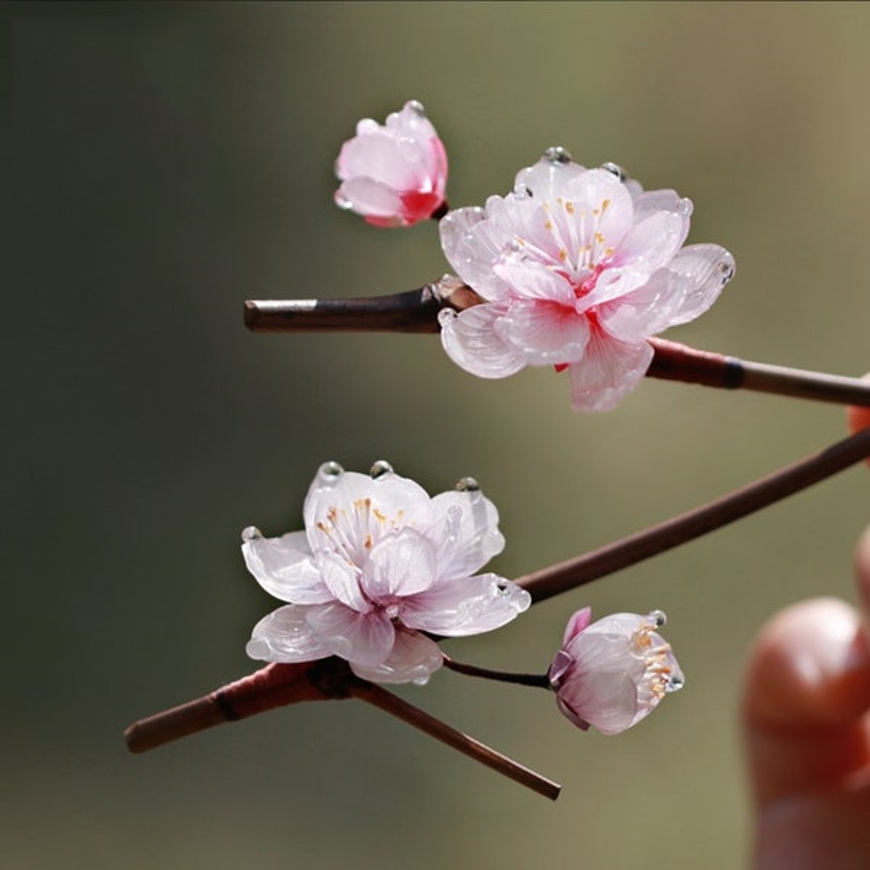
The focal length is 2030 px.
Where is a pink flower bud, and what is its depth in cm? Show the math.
Position in the image: (614, 670)
Endpoints: (558, 702), (664, 640)
Apparent span = sqrt((664 - 558)**2 + (702 - 640)**2) = 123 px
Actual span ~ 1.5 cm
Distance = focal length * actual span / apparent span = 2030 * 1.5 / 123 = 24.8 cm
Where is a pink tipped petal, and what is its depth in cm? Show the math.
Position in the image: (466, 605)
Endpoints: (402, 615), (529, 596)
Apparent span = sqrt((529 - 402)**2 + (615 - 596)**2) = 128 px
Actual span ~ 1.5 cm
Distance = focal length * actual span / apparent span = 2030 * 1.5 / 128 = 23.8 cm
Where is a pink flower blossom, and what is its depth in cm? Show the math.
Position in the image: (576, 279)
Endpoints: (442, 311), (732, 258)
Apparent span = sqrt((732 - 442)**2 + (311 - 258)**2) = 295 px
Actual span ~ 3.6 cm
Distance = focal length * actual span / apparent span = 2030 * 3.6 / 295 = 24.8 cm
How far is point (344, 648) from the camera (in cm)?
23.7
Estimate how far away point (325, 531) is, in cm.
24.1
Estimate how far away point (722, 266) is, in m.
0.246
